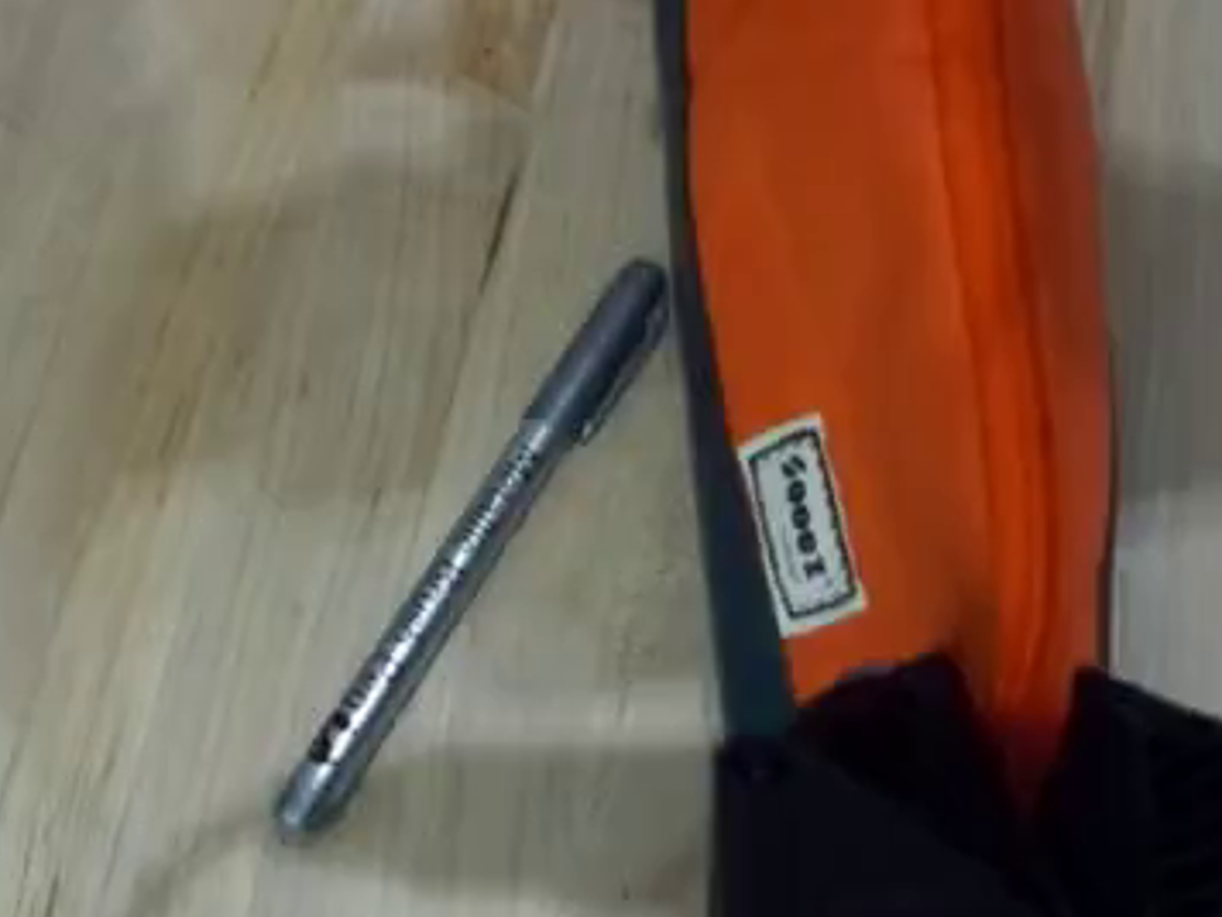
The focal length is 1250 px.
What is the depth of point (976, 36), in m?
0.182
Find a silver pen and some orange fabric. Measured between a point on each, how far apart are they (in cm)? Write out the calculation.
Silver pen: at (623, 327), depth ≈ 27.3 cm
Orange fabric: at (890, 115), depth ≈ 19.2 cm
Offset across the image ≈ 4.8 cm
Depth offset = 27.3 - 19.2 = 8.1 cm
Distance = √(offset across the image² + depth offset²) = √(4.8² + 8.1²) = 9.4 cm
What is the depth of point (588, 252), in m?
0.288
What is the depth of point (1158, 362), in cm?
28.1
